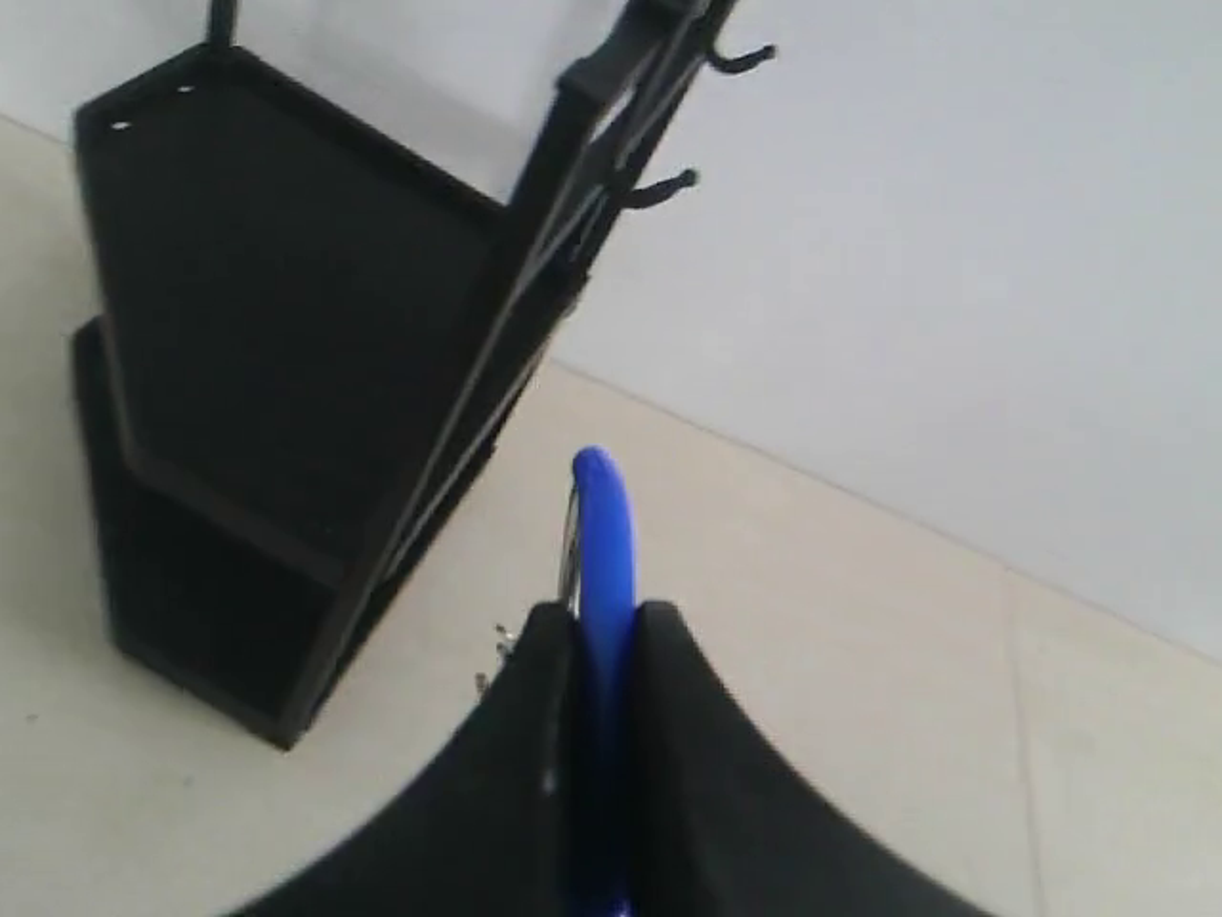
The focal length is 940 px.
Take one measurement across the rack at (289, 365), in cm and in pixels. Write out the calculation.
True span ≈ 24.5 cm
Opposite edges: (104, 95), (521, 391)
Span in the image = √((521 − 104)² + (391 − 95)²) = 511 px
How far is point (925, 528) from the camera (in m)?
0.755
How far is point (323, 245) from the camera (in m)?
0.451
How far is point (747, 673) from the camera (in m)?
0.603
